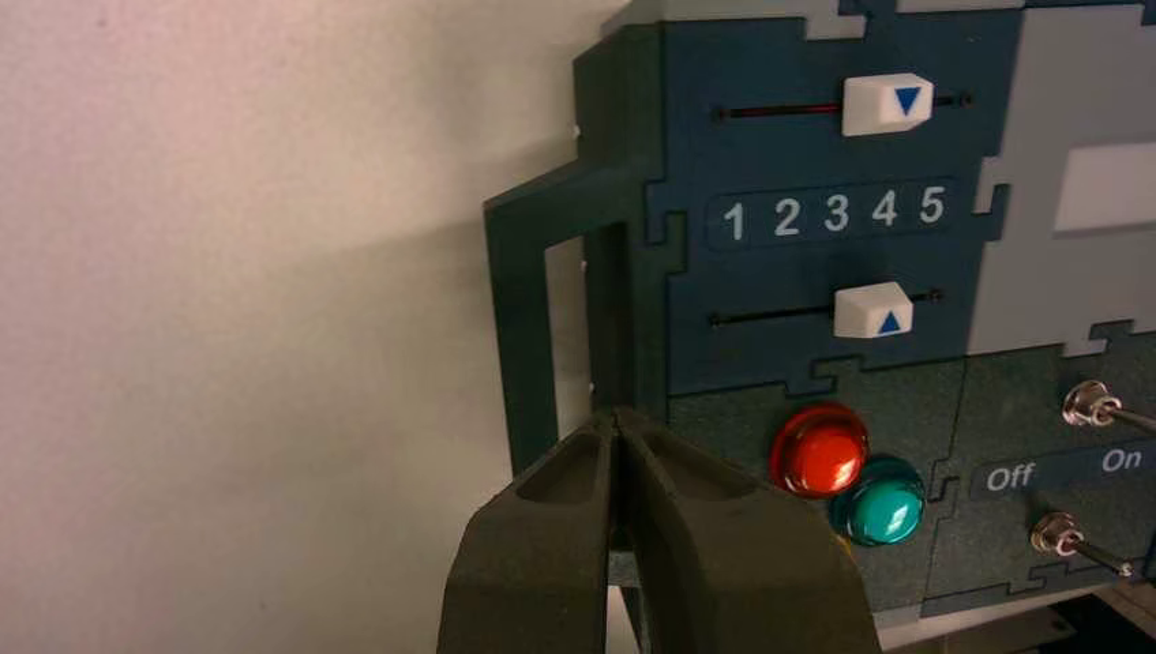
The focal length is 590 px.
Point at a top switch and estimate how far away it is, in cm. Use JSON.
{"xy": [1091, 405], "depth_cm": 19.7}
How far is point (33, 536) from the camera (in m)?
0.198
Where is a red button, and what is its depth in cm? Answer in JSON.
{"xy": [819, 447], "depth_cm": 18.0}
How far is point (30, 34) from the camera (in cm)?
15.8
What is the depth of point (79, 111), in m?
0.164
